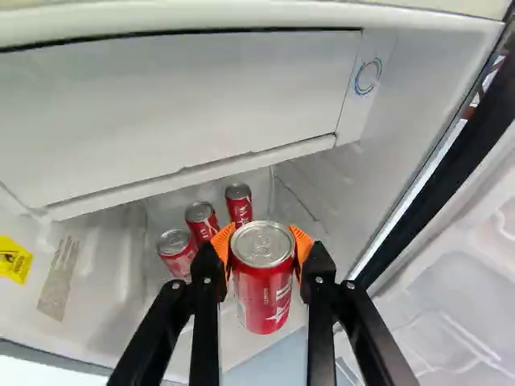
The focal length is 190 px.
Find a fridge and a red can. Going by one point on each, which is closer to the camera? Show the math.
Fridge: at (362, 122), depth ≈ 27.2 cm
Red can: at (261, 244), depth ≈ 15.7 cm
Comparison: 15.7 < 27.2
Closer: red can
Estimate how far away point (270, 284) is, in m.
0.148
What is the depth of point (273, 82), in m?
0.179
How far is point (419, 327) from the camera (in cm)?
26.4
